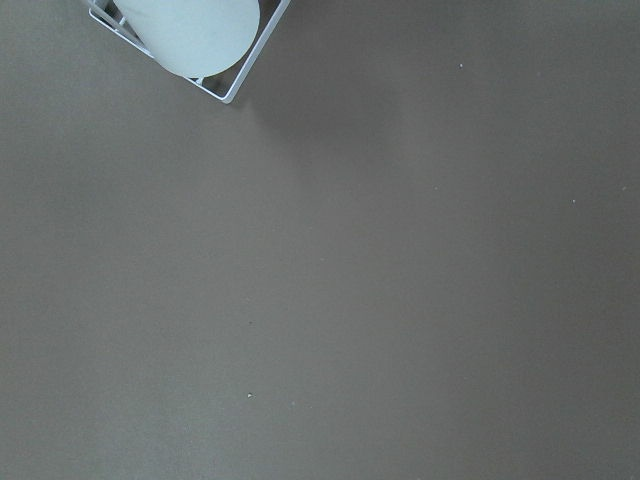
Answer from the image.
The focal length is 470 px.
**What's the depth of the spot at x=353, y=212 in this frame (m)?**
about 0.376 m

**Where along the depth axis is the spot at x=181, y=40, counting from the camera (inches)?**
about 10.1 in

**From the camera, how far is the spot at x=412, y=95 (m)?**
about 0.367 m

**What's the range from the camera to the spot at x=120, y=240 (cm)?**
about 39.0 cm

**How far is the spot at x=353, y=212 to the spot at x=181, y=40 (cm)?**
about 18.1 cm

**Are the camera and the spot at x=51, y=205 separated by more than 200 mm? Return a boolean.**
true

